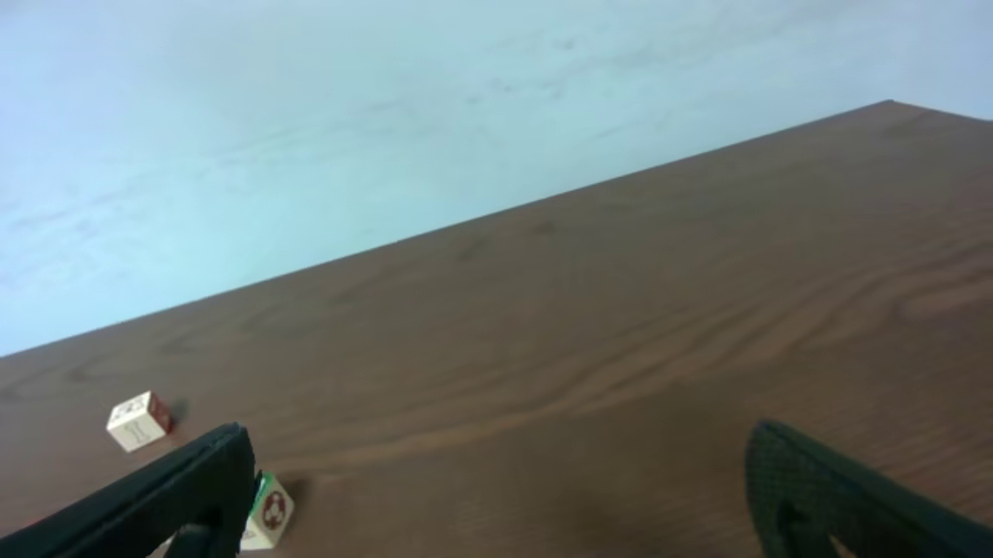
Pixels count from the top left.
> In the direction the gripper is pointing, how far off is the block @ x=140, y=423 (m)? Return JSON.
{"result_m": 0.238}
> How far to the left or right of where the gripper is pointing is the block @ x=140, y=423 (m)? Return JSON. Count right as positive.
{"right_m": -0.280}
